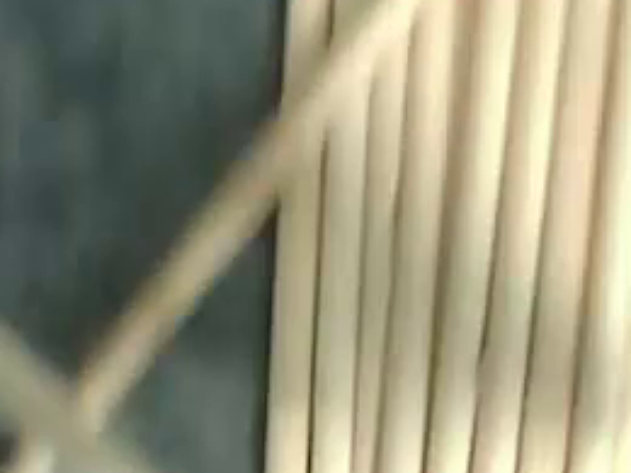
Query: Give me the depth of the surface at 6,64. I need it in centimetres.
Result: ~15.5 centimetres
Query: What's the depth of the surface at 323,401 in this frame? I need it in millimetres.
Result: ~148 millimetres
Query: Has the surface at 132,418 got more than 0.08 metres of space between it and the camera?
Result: yep
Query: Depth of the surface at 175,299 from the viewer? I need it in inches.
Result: ~6.0 inches
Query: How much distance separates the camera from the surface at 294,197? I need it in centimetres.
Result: ~14.9 centimetres
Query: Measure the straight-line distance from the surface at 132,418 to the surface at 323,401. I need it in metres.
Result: ~0.027 metres
